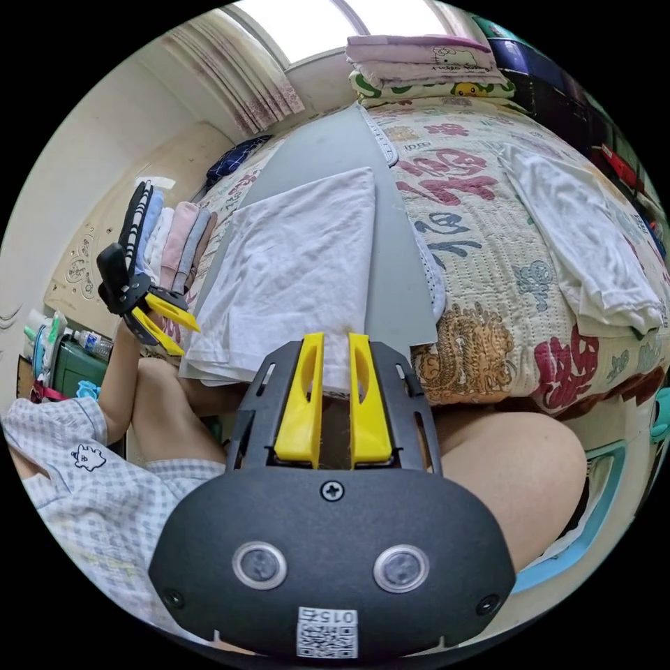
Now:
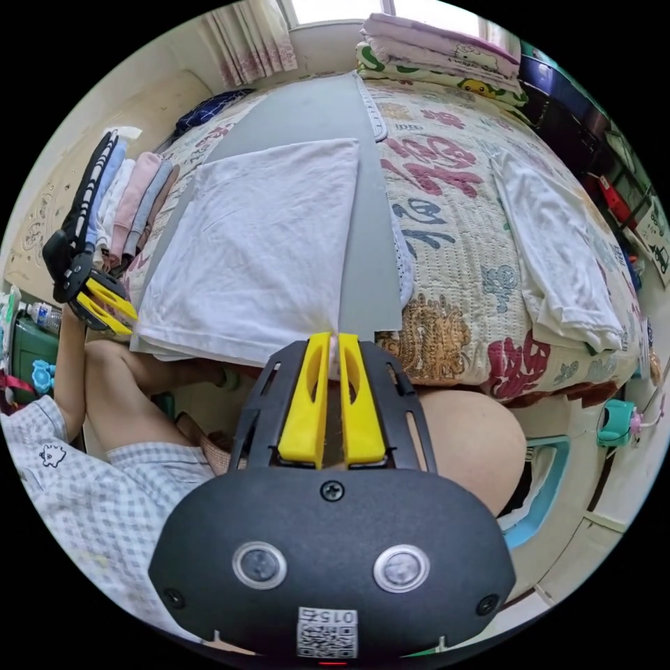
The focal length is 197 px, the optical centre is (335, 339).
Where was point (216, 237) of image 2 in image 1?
[254, 271]
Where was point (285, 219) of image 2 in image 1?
[312, 249]
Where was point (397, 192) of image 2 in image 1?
[417, 210]
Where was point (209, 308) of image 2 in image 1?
[248, 335]
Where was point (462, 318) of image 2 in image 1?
[502, 323]
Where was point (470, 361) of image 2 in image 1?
[516, 368]
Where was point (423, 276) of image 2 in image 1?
[454, 286]
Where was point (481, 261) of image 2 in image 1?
[511, 261]
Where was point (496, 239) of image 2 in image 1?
[522, 235]
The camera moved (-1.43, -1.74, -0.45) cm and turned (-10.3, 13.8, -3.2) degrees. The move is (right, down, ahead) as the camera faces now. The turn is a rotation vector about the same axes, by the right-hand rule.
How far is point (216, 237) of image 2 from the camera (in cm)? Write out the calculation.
In image 1: (254, 271)
Lens distortion: too large to triangulate
Estimated depth ≈ 23.1 cm
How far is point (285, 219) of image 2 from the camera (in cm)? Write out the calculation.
In image 1: (312, 249)
Lens distortion: too large to triangulate
Estimated depth ≈ 21.9 cm
